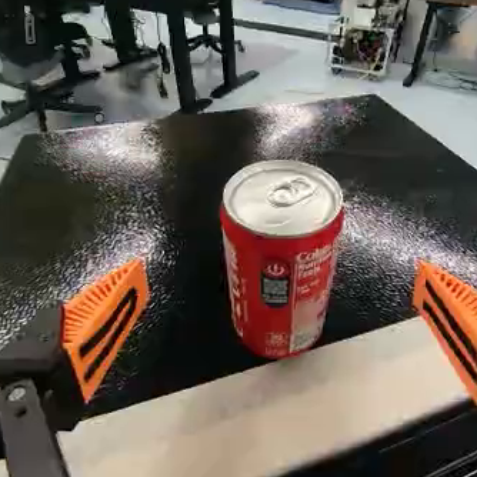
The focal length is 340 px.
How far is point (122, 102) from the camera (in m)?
2.330
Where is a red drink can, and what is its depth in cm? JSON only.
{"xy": [282, 253], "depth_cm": 14.1}
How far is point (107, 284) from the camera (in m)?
0.153
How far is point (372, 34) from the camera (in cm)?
267.0
